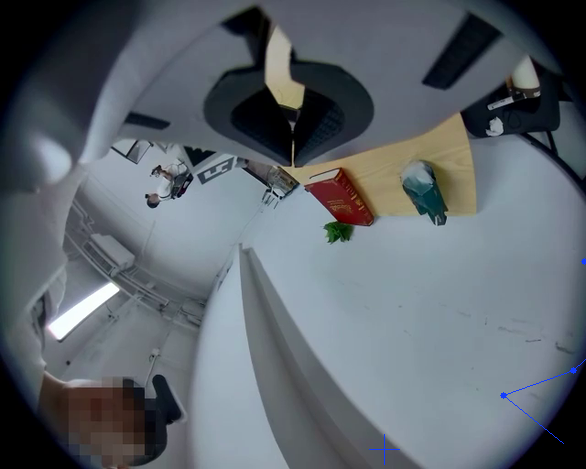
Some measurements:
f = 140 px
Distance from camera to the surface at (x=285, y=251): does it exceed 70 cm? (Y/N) Y
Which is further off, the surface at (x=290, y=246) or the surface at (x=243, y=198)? surface at (x=243, y=198)
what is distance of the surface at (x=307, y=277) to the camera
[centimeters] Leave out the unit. 71.6
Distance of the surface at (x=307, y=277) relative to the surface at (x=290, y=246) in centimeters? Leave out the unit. 40.3
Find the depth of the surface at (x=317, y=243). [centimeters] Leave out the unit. 81.3
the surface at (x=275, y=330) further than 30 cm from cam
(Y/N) Y
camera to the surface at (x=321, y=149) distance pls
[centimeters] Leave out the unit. 7.9
